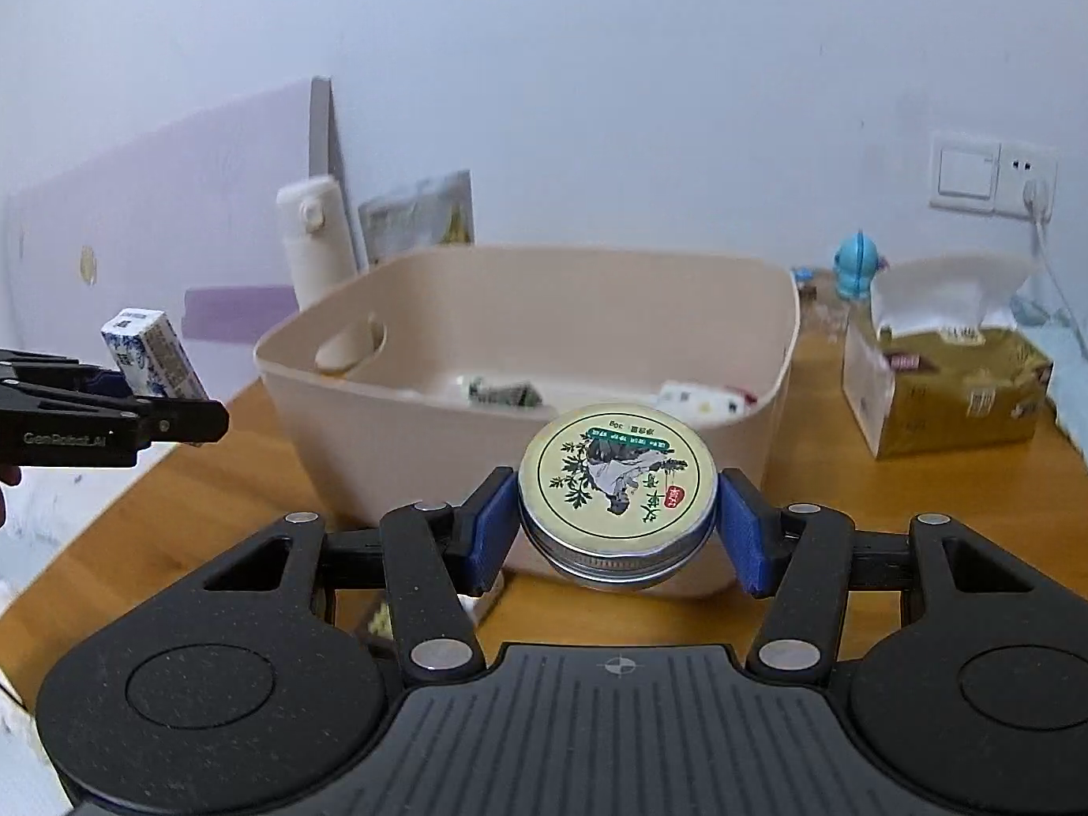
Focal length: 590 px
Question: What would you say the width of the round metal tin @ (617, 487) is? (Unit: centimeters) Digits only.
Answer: 4.2

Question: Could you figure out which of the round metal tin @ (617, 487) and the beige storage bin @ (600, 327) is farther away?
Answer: beige storage bin

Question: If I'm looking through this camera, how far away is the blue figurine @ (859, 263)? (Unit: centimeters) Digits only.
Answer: 58.3

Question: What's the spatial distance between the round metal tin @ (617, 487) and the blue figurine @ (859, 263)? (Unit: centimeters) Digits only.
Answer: 53.8

